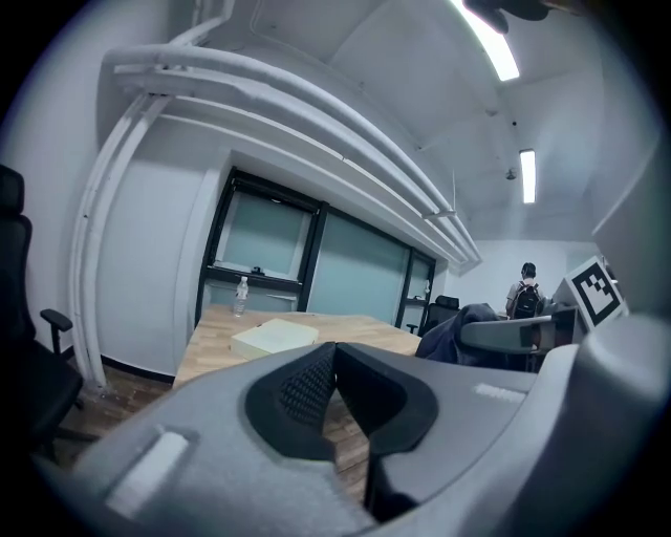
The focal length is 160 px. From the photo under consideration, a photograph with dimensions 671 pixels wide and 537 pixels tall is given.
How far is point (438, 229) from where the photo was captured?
2028 millimetres

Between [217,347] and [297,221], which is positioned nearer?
[217,347]

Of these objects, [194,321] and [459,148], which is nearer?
[194,321]

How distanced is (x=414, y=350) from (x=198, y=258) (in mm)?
1565

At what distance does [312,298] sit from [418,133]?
8.717ft

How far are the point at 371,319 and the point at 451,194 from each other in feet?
10.26

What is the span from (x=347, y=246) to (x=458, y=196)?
299.0cm

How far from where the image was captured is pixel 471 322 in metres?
0.14

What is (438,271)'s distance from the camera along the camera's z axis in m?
2.87

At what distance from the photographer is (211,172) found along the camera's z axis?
32.37 inches

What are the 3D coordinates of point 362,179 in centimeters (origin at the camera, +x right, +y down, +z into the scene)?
(27.0, -83.1, 143.2)

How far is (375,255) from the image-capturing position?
83.30 inches

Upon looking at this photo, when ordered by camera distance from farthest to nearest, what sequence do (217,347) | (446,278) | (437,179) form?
(446,278) > (437,179) > (217,347)

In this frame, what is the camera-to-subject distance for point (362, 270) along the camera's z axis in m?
1.99

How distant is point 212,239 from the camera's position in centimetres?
108.4

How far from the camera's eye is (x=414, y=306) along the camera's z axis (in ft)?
9.02

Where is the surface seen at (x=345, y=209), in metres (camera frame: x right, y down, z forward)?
(0.118, -0.604, 1.668)
